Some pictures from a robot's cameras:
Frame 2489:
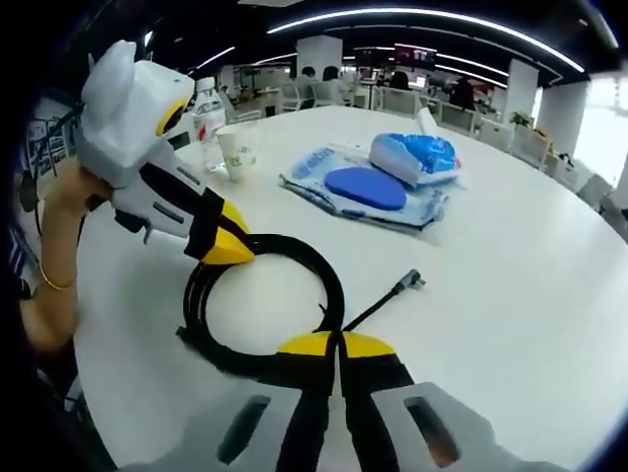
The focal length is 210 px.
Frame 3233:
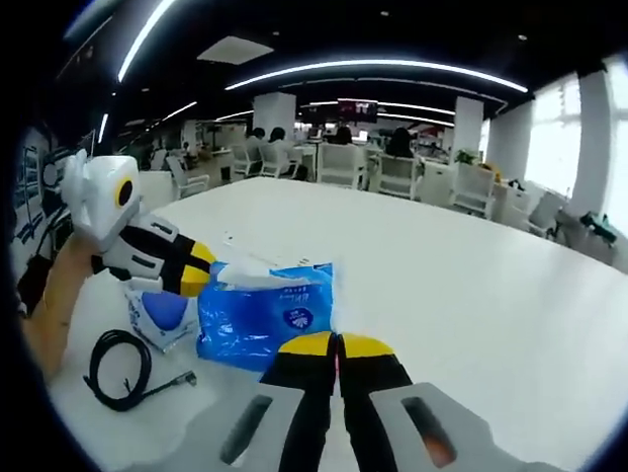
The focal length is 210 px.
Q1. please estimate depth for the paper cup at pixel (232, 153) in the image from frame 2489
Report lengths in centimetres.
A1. 28.5

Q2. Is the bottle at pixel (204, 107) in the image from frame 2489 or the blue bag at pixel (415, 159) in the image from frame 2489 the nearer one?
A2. blue bag

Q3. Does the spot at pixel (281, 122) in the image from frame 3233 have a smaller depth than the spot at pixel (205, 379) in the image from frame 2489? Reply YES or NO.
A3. NO.

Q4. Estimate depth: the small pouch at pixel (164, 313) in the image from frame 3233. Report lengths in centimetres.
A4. 23.7

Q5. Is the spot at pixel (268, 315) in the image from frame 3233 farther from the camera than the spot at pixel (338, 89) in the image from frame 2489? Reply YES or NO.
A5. NO.

